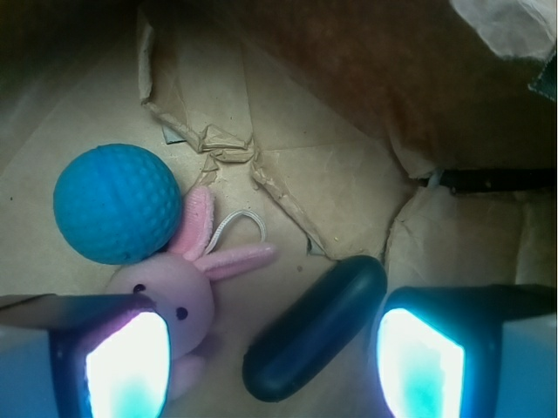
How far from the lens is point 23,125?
0.11m

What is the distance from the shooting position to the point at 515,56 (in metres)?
0.04

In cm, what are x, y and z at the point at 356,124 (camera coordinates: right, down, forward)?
(4.4, -4.3, 13.7)

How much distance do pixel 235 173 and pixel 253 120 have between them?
2.5 centimetres

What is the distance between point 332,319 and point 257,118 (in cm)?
9.0

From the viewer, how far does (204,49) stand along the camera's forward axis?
0.404ft

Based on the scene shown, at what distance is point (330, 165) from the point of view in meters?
0.13

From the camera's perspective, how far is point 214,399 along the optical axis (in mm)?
116

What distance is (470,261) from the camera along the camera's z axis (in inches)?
4.45

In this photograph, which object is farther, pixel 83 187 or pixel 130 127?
pixel 130 127

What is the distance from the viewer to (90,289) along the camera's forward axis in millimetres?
108

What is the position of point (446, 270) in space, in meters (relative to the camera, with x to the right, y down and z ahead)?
(0.079, 0.025, 0.122)

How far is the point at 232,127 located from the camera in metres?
0.12

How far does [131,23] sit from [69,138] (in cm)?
5.7

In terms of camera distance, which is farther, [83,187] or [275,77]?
[275,77]

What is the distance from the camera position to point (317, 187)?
0.13 metres

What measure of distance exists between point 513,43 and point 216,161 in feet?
0.34

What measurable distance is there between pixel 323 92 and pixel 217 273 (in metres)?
0.10

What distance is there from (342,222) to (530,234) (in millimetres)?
70

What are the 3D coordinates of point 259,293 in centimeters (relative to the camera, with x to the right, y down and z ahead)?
(-0.2, 3.4, 12.4)
